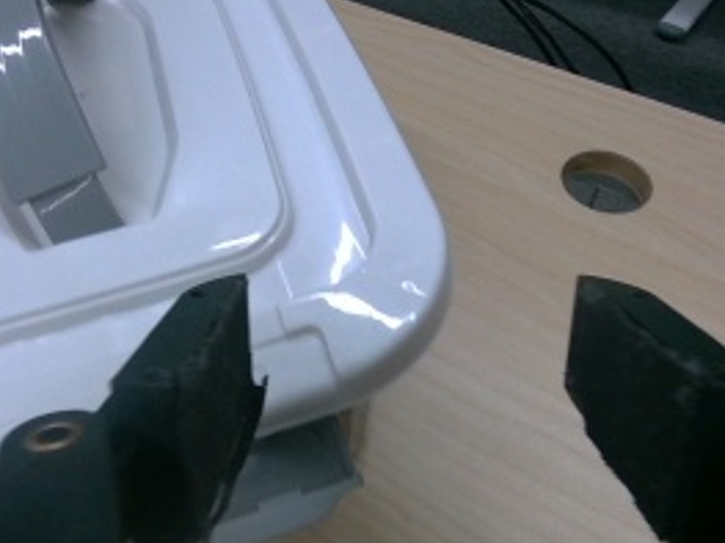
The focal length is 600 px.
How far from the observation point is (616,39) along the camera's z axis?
1.493m

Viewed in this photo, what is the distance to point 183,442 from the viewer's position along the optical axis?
0.067 meters

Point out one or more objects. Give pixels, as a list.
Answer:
- grey latch [293, 480]

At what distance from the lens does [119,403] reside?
66mm

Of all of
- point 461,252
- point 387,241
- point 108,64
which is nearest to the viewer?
point 387,241

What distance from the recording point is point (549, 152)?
0.352 meters

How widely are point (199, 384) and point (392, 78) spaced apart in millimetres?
361

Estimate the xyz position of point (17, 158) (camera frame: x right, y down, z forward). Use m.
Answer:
(-0.090, -0.029, 0.155)

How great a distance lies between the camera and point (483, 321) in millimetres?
285

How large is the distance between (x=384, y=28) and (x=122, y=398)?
41.9 centimetres

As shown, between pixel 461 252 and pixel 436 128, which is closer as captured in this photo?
pixel 461 252

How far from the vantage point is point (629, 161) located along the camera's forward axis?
34.7cm

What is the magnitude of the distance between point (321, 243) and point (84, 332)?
0.202 feet

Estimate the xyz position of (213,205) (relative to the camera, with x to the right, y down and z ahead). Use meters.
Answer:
(-0.040, -0.018, 0.163)

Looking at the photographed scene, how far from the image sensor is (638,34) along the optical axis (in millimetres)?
1500

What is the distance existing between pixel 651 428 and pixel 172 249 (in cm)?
12.0

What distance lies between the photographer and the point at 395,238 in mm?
144

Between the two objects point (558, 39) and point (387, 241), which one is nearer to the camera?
point (387, 241)
